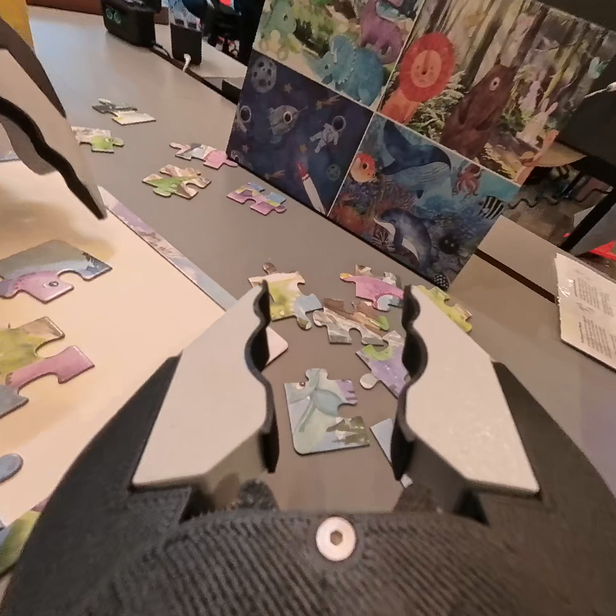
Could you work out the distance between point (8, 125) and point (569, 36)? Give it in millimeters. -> 399
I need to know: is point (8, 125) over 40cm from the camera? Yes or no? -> No
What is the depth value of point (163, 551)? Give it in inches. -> 2.0
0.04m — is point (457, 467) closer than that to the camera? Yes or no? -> No
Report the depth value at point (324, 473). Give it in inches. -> 7.0
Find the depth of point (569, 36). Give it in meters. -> 0.226
